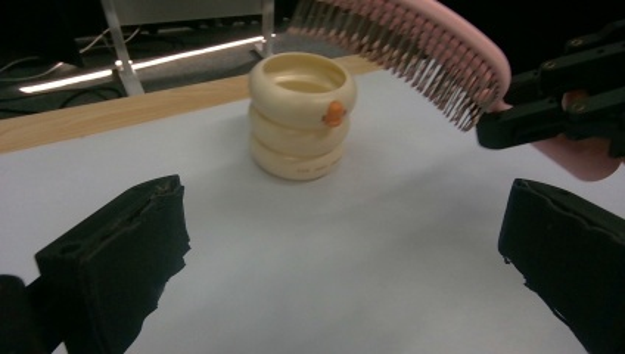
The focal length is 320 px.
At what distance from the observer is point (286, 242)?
279mm

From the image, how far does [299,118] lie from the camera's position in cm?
27.3

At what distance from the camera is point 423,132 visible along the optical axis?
42.8 centimetres

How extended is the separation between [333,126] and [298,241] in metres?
0.106

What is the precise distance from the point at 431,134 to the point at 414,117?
40 millimetres

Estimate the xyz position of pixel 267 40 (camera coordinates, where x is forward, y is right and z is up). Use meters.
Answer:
(1.868, -0.263, 0.801)

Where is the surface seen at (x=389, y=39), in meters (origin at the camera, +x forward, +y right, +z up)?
(0.151, 0.037, 0.066)

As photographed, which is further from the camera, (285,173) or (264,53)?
(264,53)

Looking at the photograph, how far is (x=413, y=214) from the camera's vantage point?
0.321m

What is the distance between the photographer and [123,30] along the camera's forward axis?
1673mm

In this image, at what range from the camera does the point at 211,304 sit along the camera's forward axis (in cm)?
23.3

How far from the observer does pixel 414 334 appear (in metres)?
0.236

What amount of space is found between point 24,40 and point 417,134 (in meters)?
1.785

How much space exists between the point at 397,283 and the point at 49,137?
40.4 centimetres

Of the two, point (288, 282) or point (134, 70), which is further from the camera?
point (134, 70)

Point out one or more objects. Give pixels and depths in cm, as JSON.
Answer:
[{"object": "cup", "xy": [302, 118], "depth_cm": 27.3}, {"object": "small orange knob", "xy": [335, 112], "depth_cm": 27.4}]

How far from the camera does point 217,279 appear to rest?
0.811ft

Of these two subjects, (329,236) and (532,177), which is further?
(532,177)
